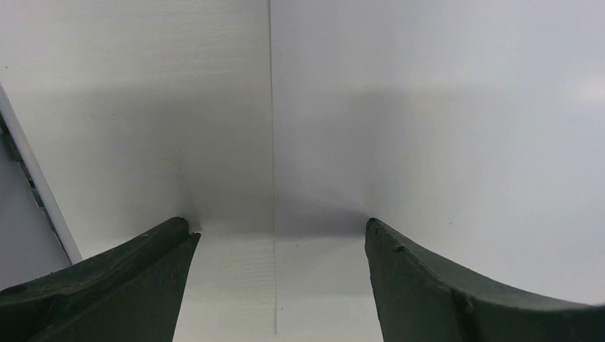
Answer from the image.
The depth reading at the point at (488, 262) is seventeen centimetres.
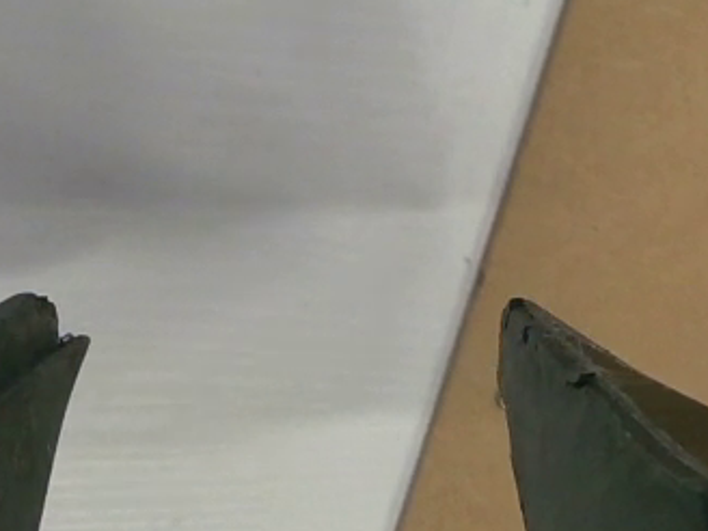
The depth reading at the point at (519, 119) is seventeen centimetres.
